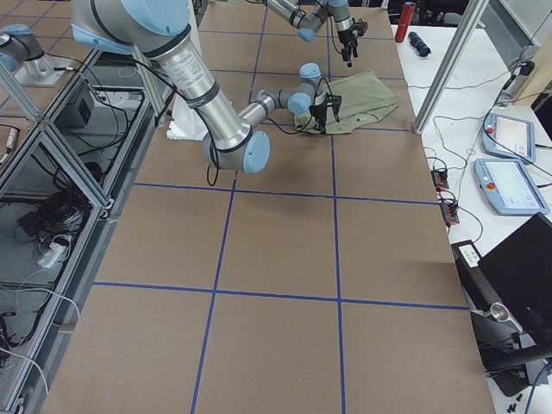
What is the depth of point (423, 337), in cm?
94.8
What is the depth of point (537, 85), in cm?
162.2
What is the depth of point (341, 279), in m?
1.05
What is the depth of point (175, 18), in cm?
59.0
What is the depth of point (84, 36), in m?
0.64
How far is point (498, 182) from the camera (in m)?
1.36
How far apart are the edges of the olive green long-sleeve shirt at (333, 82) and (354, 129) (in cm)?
31.5
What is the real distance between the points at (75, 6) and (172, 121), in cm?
83.7
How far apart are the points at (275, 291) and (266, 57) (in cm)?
135.4
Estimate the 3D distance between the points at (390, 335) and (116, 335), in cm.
81.5
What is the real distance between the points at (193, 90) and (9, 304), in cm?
179.9
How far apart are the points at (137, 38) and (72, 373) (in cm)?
89.3
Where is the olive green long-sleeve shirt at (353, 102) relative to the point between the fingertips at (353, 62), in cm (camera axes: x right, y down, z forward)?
-0.8, 20.8, -3.1
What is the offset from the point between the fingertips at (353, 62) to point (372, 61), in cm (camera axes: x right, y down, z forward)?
15.3, -8.8, 19.0
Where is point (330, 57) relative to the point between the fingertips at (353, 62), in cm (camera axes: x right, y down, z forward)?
-7.5, -12.4, 21.7
